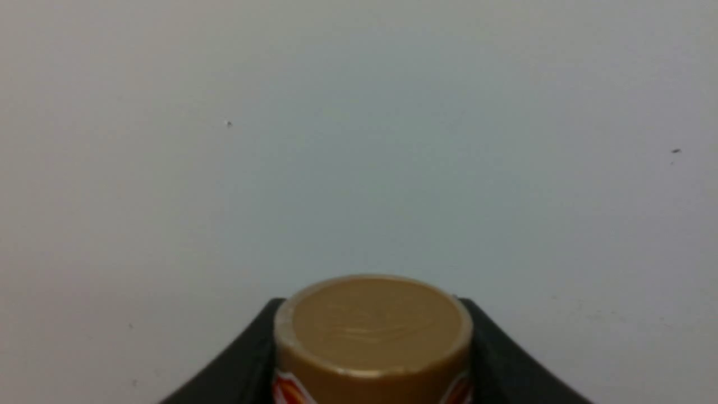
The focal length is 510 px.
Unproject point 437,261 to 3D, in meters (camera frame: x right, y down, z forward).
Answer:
(0.049, 0.034, 0.320)

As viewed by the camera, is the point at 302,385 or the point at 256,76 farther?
the point at 256,76

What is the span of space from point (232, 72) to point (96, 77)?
0.064 m

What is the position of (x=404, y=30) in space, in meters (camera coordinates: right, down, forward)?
(0.021, -0.089, 0.252)

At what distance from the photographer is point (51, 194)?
0.895ft

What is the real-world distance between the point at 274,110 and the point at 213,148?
39mm

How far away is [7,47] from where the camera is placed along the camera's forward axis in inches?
9.22

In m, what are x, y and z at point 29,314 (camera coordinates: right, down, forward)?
(-0.201, 0.064, 0.308)

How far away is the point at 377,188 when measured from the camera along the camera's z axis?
0.293 meters

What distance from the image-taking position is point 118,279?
0.303 m

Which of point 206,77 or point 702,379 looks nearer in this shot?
point 206,77

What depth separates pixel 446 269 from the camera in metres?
0.324

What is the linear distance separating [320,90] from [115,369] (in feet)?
0.757

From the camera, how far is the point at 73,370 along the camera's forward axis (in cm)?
33.3

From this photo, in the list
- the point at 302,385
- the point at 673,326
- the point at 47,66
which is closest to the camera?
the point at 302,385

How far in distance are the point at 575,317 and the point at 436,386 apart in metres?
0.300

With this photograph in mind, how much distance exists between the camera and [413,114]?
0.894 ft

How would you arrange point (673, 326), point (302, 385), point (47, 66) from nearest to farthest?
point (302, 385) < point (47, 66) < point (673, 326)

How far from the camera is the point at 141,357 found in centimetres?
33.3

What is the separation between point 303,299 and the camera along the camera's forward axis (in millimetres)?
101

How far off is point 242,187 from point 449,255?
134mm

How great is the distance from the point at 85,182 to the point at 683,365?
0.420 m
